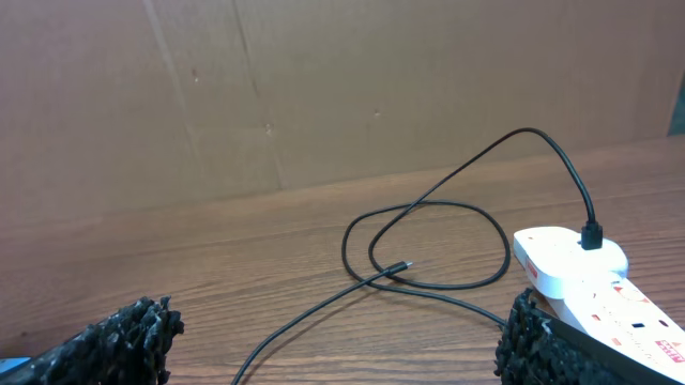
If the camera pans steadily, which direction, left or right, makes the white elongated plastic power strip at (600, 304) drop out of view soonest?
Answer:
Left.
Would someone who claims the white elongated plastic power strip lies left of the image centre be mistaken?
Answer:
Yes.
